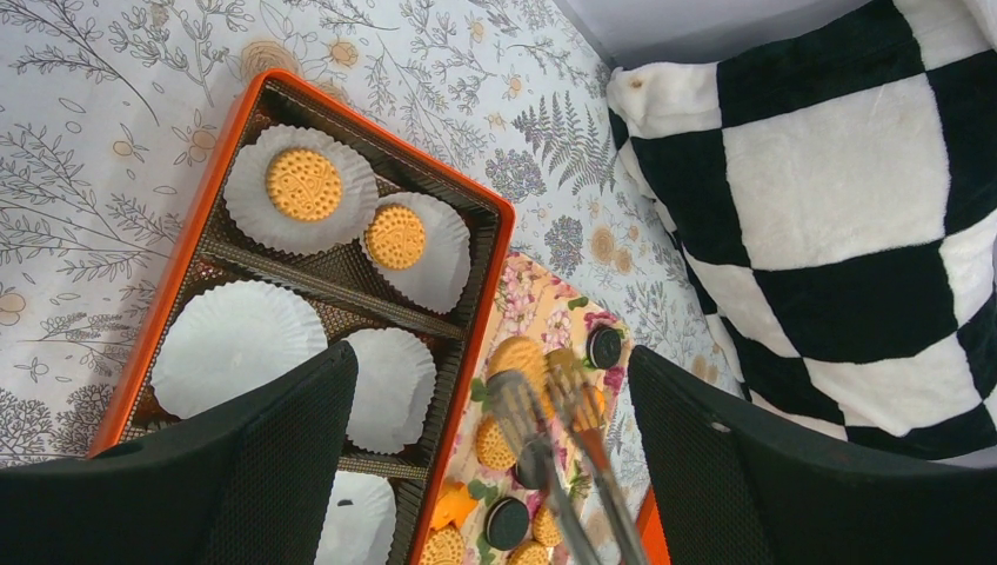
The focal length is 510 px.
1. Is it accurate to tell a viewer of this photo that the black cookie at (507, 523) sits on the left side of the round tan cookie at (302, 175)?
no
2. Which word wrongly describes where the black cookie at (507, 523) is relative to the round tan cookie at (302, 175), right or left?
left
